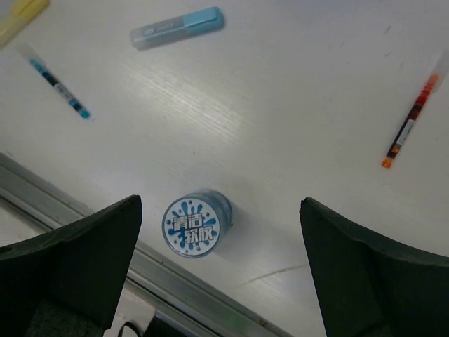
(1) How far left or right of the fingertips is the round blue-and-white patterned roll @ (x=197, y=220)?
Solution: It comes to 2.8 centimetres to the left.
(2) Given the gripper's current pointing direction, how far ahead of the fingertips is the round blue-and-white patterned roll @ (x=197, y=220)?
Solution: Approximately 5.6 centimetres.
